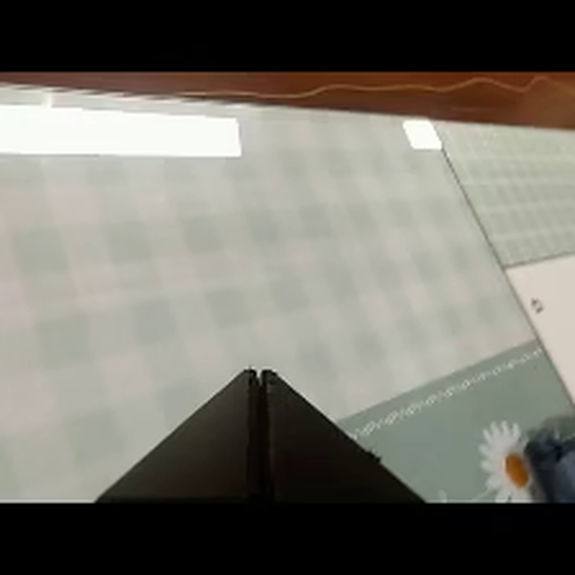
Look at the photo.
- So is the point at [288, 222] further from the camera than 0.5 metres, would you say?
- Yes
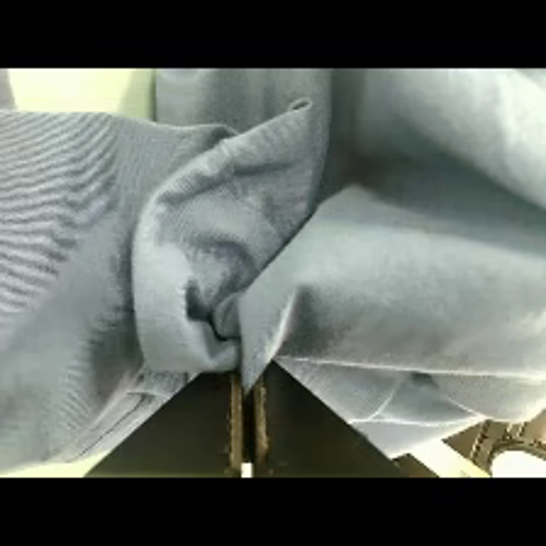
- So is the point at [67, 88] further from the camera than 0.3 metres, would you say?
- No
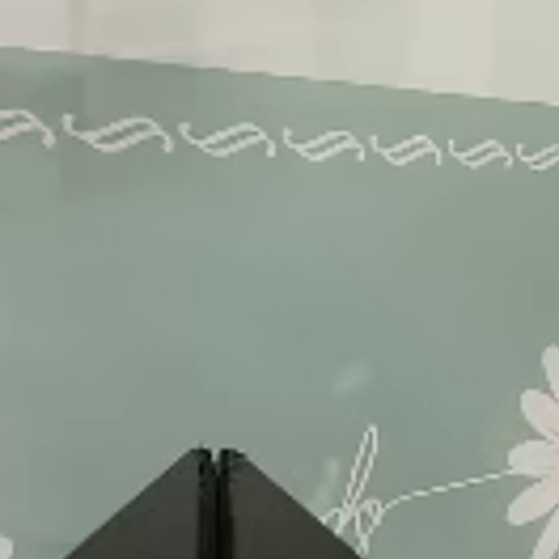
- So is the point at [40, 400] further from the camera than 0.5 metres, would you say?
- No
